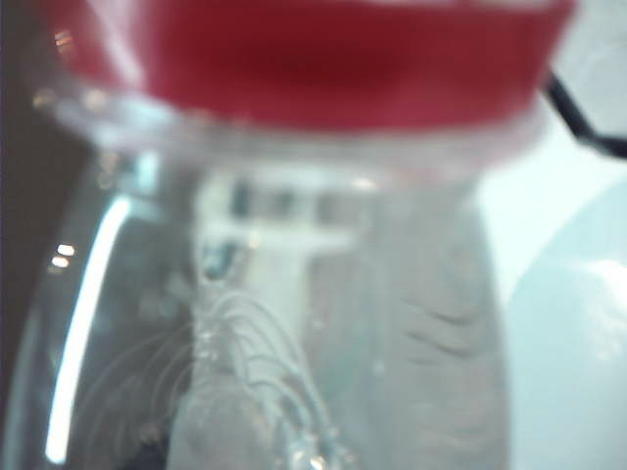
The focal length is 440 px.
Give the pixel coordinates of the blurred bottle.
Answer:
(293, 60)

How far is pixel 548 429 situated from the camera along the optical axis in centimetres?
19.0

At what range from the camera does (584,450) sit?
17.5 centimetres
